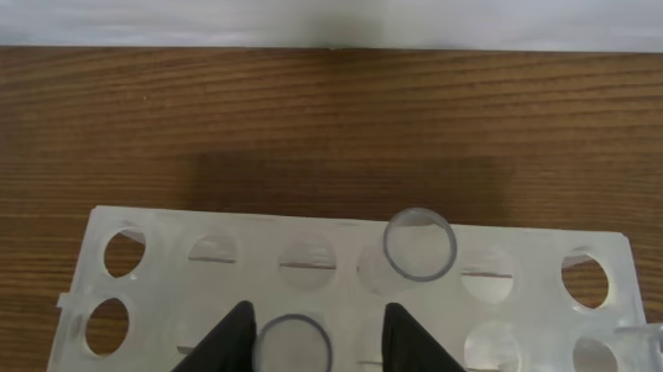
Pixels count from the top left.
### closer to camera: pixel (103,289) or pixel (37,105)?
pixel (103,289)

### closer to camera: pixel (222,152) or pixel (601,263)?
pixel (601,263)

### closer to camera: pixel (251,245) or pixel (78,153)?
pixel (251,245)

